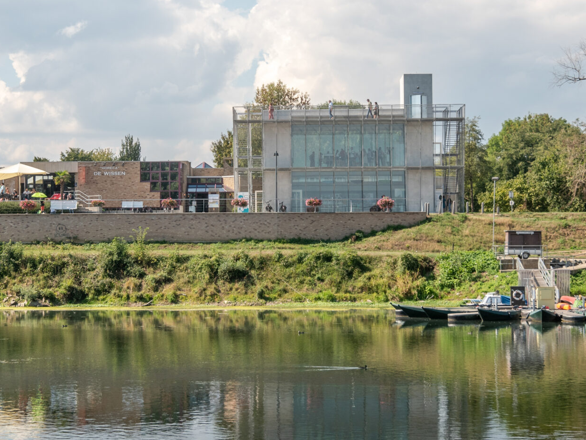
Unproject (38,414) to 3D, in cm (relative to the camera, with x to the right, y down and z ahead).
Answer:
(-689, 526, 2645)

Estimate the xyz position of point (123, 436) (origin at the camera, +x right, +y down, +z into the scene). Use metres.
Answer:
(-4.16, 5.29, 24.09)

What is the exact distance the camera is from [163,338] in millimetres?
41586

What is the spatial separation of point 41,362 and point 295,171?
3475 cm

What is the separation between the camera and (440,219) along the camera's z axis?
62302 mm

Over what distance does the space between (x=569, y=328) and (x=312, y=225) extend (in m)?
19.4

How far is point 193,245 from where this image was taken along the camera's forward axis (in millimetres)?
61190

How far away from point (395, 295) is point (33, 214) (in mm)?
23708

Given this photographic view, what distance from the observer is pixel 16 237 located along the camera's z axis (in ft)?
200

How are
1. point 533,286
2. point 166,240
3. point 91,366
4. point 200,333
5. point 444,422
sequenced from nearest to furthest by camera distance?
point 444,422
point 91,366
point 200,333
point 533,286
point 166,240

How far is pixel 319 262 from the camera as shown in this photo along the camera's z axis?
186ft

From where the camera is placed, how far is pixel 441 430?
82.4 feet

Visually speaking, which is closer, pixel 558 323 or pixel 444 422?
pixel 444 422

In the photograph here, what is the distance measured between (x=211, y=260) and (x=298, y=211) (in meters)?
11.5

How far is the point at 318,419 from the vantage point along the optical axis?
26199 millimetres

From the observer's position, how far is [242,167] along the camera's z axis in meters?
71.9

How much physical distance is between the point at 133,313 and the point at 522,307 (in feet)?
65.4

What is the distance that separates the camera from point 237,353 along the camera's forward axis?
121 ft

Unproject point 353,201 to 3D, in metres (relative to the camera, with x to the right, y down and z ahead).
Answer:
(4.13, -1.28, 66.98)

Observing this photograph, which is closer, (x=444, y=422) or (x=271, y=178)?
(x=444, y=422)

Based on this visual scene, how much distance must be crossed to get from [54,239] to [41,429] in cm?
3754

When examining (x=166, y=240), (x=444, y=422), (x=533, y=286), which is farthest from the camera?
(x=166, y=240)

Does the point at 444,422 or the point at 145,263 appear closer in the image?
the point at 444,422
